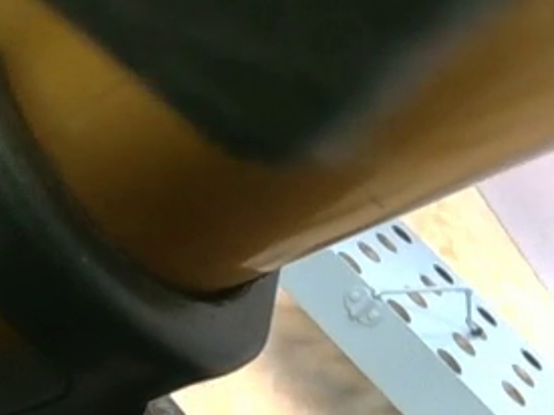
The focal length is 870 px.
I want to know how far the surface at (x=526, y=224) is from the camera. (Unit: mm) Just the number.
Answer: 835
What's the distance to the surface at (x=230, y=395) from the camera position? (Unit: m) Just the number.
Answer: 0.511
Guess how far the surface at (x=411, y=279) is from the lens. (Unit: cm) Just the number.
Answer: 63.4
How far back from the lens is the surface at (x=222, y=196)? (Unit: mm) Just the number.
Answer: 59
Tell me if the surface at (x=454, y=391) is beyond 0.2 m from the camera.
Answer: yep
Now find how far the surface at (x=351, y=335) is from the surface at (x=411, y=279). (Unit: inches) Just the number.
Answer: 6.6
